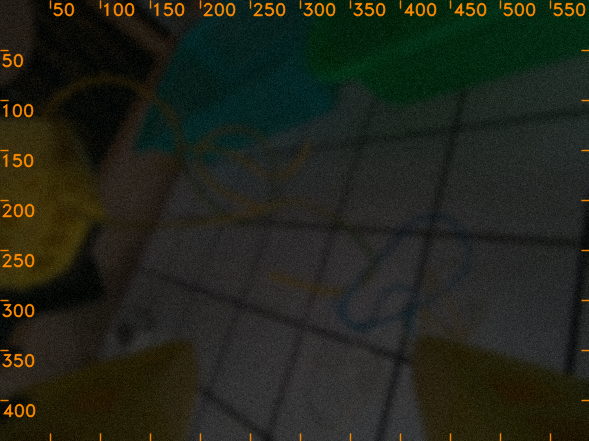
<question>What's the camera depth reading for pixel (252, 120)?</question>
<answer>0.463 metres</answer>
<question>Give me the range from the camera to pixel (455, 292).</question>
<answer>0.260 metres</answer>
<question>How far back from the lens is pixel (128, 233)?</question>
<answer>0.692 metres</answer>
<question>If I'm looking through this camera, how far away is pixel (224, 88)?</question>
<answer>0.683 metres</answer>
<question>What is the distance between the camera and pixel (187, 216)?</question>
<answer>0.585 metres</answer>
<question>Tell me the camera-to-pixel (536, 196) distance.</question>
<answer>0.251 metres</answer>
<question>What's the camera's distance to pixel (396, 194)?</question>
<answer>0.331 metres</answer>
